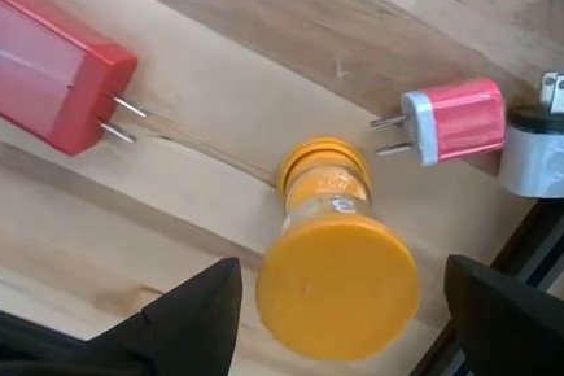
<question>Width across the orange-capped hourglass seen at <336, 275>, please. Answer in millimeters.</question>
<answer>about 34 mm</answer>
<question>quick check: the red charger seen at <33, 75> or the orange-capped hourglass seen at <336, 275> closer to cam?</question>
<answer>the orange-capped hourglass</answer>
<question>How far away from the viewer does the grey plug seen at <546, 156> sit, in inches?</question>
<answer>about 6.7 in</answer>
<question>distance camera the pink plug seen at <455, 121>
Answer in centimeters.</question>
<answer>about 16.4 cm</answer>
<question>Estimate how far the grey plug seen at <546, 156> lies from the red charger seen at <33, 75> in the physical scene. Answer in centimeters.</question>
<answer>about 20.2 cm</answer>
